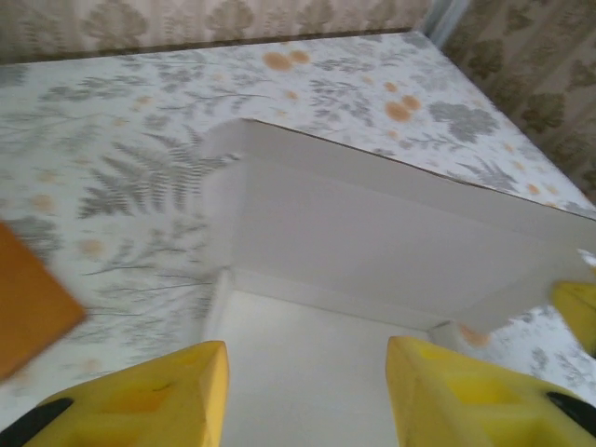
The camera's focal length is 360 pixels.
the paper box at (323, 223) forward distance from tips along the gripper's pointing direction - 5in.
Euclidean distance to the wooden board at (38, 311) from fingertips - 9in.
the paper box horizontal side vs hand - Right.
